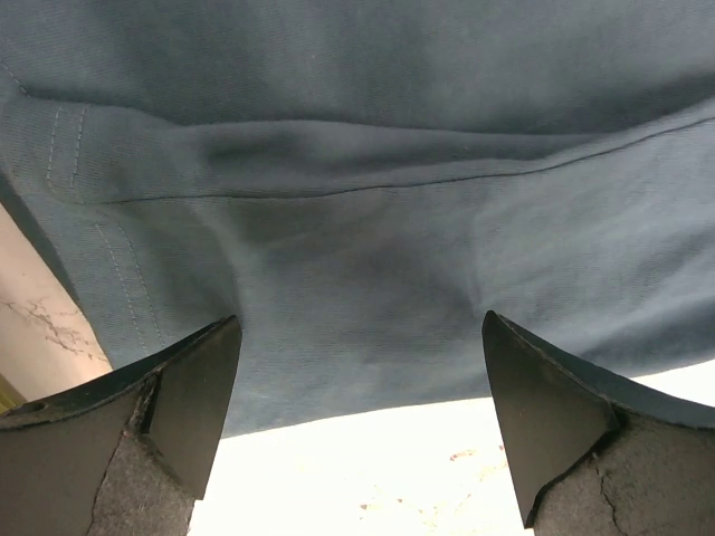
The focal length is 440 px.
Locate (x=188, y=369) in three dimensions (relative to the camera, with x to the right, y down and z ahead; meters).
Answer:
(-0.042, 0.024, 0.105)

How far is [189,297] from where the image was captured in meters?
0.15

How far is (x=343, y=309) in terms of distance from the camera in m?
0.17

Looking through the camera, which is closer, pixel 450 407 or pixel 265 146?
pixel 265 146

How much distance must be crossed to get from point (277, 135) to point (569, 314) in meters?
0.13

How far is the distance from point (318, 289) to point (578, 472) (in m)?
0.10

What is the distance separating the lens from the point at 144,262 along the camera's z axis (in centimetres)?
14.5

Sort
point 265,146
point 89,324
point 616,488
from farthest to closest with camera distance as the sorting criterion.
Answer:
1. point 89,324
2. point 265,146
3. point 616,488

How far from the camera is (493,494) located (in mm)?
234

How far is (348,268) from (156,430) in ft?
0.27

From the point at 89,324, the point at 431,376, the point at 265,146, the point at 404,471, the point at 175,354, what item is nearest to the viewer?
the point at 175,354

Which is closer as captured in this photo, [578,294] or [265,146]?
[265,146]

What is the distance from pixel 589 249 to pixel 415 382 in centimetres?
8.7

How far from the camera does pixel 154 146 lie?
12.4cm

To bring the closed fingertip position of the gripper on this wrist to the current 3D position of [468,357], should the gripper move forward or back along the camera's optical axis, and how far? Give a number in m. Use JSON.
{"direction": "forward", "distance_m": 0.032}

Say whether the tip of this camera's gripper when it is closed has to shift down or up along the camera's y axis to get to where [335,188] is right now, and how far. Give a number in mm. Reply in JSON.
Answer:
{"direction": "up", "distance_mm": 44}

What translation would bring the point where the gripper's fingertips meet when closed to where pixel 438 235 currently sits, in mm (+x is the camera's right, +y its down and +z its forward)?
(27, -31, 2)

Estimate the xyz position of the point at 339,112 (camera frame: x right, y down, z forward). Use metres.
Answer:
(-0.007, -0.046, 0.129)

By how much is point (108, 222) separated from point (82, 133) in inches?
1.06

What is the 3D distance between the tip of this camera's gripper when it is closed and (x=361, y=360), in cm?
3.5

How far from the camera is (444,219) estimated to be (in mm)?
148

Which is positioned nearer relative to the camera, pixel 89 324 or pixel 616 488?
pixel 616 488

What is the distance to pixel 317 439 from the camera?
0.671 ft

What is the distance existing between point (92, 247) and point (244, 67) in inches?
2.98

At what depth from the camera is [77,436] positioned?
2.58 inches

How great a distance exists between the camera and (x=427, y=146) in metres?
0.14

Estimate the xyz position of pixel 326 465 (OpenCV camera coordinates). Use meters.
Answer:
(-0.018, 0.096, 0.215)
